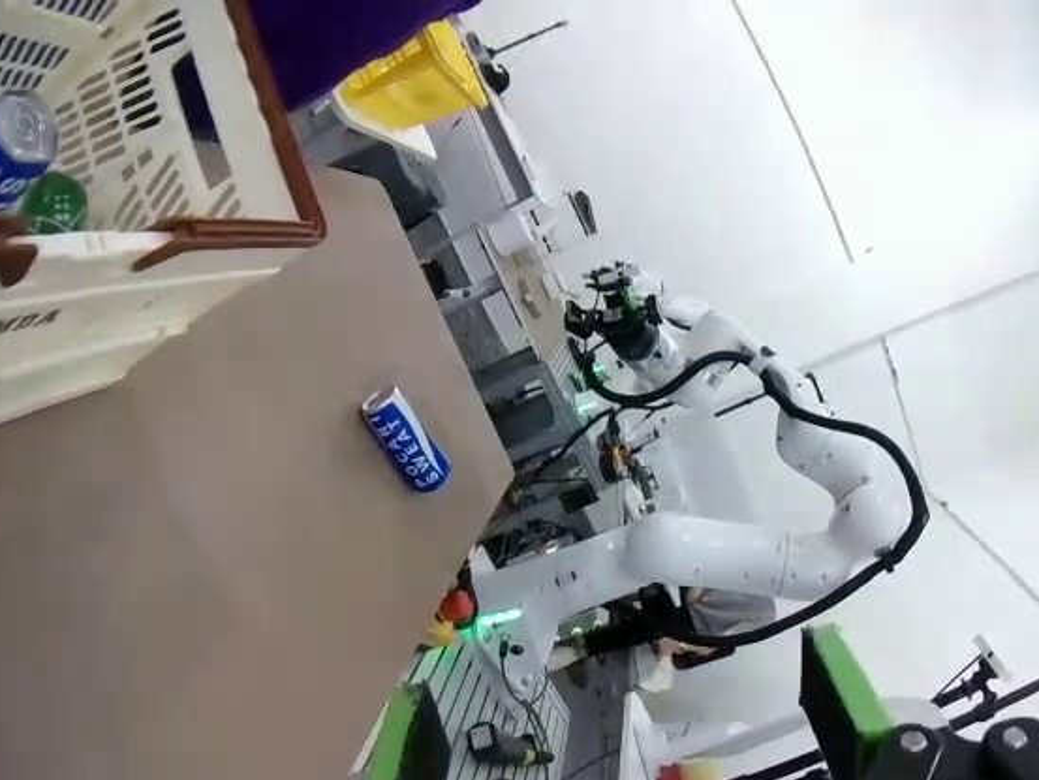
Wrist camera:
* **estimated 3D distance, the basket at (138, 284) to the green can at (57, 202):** 7 inches.
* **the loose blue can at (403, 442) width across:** 2 inches.
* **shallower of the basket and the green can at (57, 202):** The basket.
